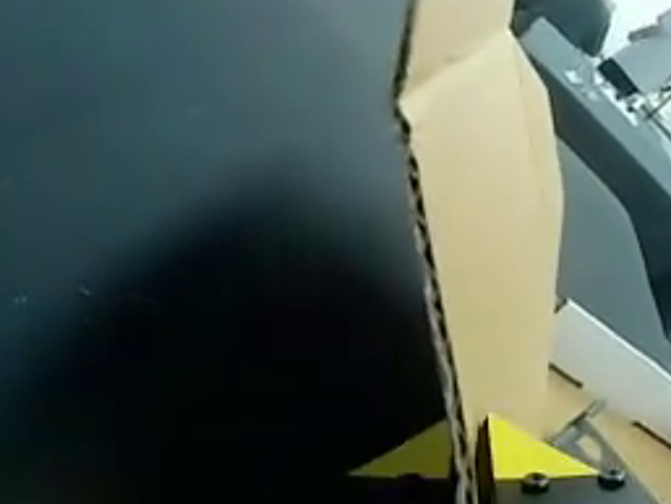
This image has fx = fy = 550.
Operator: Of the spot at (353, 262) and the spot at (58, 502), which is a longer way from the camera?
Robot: The spot at (353, 262).
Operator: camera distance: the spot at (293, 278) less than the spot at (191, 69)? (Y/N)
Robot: Y.
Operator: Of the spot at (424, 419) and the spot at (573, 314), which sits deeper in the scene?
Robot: The spot at (573, 314).
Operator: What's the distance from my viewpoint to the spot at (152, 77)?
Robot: About 25.5 centimetres.
